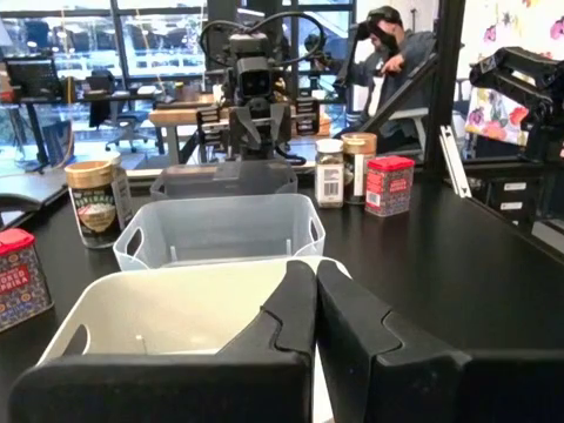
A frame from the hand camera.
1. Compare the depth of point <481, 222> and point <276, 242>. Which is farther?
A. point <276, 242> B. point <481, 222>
B
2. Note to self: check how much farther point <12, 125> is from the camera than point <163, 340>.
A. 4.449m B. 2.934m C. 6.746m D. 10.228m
B
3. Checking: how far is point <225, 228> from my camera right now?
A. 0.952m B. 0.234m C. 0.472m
C
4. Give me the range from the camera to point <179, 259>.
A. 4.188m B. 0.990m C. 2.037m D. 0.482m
D
